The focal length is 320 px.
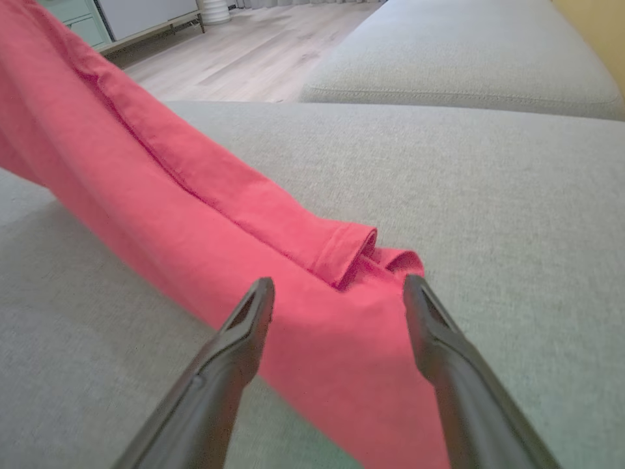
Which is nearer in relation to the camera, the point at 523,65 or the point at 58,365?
the point at 58,365

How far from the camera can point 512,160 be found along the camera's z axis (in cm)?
26.4

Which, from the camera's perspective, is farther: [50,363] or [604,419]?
[50,363]

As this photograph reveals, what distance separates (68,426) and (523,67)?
68.3cm

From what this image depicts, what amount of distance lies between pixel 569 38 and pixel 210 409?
878 millimetres

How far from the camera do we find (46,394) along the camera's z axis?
0.180 m

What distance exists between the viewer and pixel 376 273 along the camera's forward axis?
176 millimetres

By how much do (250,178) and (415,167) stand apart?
137mm

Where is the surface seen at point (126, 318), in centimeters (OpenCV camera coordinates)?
(-11.5, 5.2, 20.2)

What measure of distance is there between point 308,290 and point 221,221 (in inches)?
2.65

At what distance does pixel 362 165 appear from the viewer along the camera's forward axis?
0.277 metres

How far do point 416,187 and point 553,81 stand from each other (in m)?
0.416

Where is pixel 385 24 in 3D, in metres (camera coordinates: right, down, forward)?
(0.168, -0.483, 0.757)

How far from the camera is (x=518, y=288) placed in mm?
174

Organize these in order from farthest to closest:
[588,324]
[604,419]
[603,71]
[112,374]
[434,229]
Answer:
[603,71], [434,229], [112,374], [588,324], [604,419]

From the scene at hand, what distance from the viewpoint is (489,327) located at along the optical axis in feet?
0.527

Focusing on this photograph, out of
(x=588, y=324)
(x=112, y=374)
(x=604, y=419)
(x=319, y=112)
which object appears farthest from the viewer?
(x=319, y=112)

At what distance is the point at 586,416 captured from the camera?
12.6 cm

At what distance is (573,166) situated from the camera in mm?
253

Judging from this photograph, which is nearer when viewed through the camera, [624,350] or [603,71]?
[624,350]

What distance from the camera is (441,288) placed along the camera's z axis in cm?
18.0

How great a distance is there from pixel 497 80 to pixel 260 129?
0.390 metres

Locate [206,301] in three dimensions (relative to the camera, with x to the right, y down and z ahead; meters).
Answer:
(-0.050, 0.032, 0.153)
